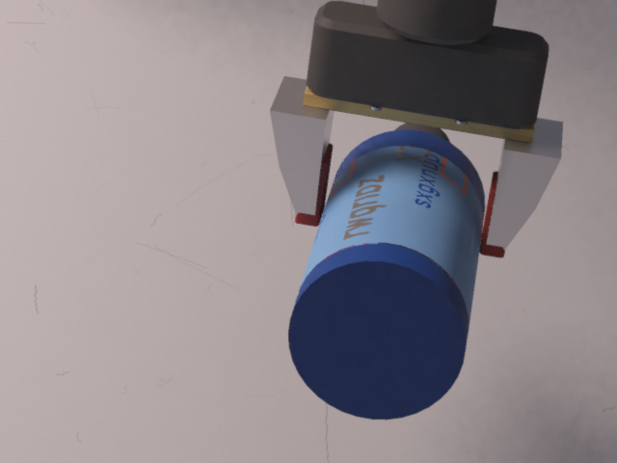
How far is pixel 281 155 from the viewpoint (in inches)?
31.76

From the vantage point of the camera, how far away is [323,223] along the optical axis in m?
0.802

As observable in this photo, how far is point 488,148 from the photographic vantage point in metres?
1.104

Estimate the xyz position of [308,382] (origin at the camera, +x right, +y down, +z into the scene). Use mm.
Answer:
(0, 56, 759)

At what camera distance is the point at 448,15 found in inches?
30.21

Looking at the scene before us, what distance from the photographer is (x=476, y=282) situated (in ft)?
3.341

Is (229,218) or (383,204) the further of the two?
(229,218)

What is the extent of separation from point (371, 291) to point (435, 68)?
99mm

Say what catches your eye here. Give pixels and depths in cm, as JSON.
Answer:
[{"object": "bottle", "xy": [390, 277], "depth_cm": 73.7}]

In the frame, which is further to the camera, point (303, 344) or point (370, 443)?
point (370, 443)

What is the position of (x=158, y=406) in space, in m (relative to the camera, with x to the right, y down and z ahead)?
(-0.065, 0.076, 0.887)

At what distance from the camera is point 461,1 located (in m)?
0.766

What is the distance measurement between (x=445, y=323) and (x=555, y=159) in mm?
90

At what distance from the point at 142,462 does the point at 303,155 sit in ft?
0.509

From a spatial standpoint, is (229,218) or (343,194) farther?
(229,218)

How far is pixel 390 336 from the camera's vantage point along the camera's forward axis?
74.7 cm

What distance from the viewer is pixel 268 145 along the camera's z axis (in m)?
1.044

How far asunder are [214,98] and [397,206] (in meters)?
0.297
